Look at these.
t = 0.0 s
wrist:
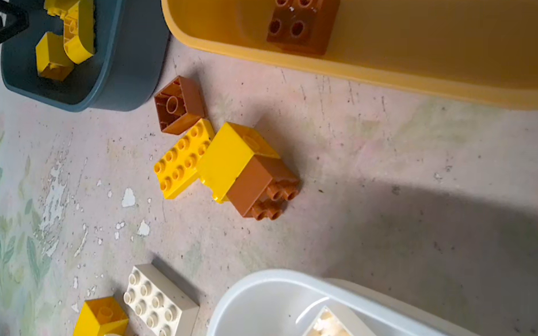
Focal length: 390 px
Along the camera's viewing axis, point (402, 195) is 0.226 m out.
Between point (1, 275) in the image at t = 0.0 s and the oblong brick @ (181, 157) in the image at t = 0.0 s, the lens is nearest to the oblong brick @ (181, 157) in the image at t = 0.0 s.
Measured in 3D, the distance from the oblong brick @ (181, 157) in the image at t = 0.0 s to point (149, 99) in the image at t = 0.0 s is 0.079 m.
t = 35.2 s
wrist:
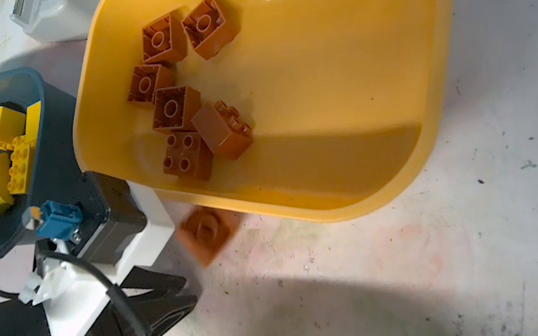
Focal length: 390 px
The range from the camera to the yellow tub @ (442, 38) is 0.187 m.
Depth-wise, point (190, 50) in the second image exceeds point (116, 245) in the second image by 0.136 m.
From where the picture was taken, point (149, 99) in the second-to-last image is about 0.346 m away.
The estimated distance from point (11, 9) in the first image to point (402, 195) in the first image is 0.319 m.
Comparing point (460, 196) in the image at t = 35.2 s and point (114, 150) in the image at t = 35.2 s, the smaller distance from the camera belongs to point (460, 196) in the image at t = 35.2 s.
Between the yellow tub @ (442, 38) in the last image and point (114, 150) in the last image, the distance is 0.235 m.
